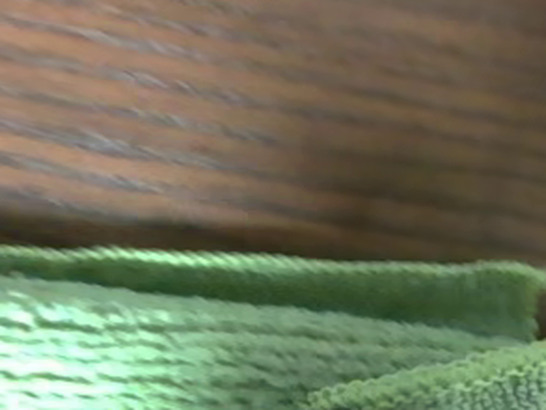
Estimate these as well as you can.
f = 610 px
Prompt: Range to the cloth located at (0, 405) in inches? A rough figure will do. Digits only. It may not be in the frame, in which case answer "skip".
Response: 4

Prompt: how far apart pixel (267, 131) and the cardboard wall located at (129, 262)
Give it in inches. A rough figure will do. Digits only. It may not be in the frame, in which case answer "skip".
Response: skip

